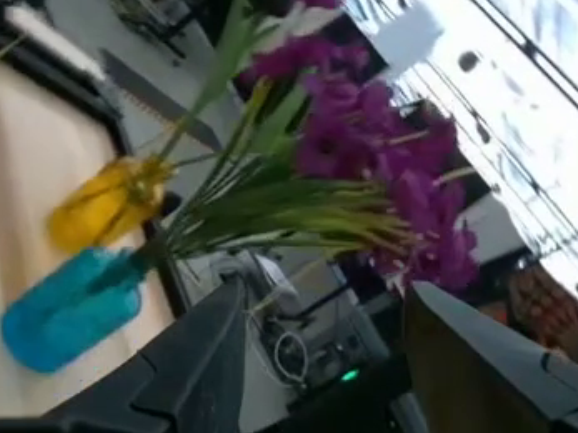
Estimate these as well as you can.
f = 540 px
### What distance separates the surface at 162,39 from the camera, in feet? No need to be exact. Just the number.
15

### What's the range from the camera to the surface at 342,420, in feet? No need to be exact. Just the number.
6

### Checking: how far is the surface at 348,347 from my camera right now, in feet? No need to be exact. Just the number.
10

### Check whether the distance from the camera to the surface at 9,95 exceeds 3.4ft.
no

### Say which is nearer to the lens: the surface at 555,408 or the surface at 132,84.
surface at 555,408

